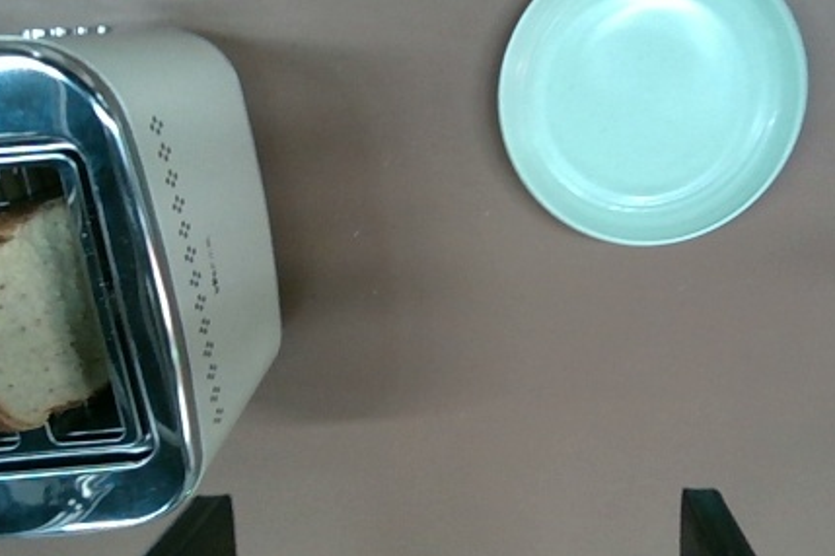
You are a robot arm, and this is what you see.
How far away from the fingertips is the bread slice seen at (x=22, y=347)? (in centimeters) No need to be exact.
27 cm.
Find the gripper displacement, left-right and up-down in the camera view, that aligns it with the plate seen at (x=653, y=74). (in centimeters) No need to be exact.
10 cm right, 13 cm up.
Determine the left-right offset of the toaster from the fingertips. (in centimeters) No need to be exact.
16 cm left.
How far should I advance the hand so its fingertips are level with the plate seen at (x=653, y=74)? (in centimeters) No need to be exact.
35 cm.
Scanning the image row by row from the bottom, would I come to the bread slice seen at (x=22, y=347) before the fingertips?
No.
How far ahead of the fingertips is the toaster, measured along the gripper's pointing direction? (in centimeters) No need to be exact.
18 cm.
